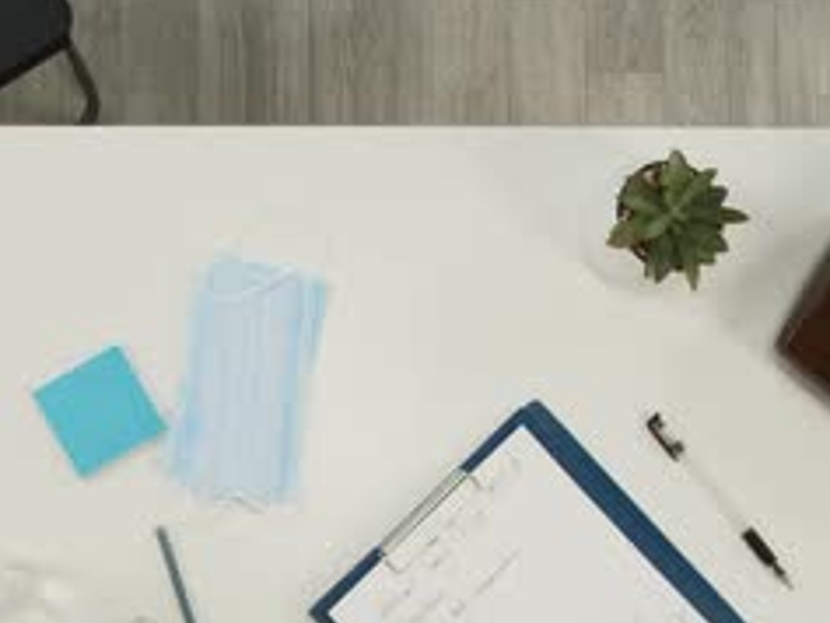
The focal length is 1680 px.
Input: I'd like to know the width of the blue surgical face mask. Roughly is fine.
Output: 0.1 m.
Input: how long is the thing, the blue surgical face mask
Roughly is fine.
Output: 0.2 m.
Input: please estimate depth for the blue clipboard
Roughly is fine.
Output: 1.3 m.
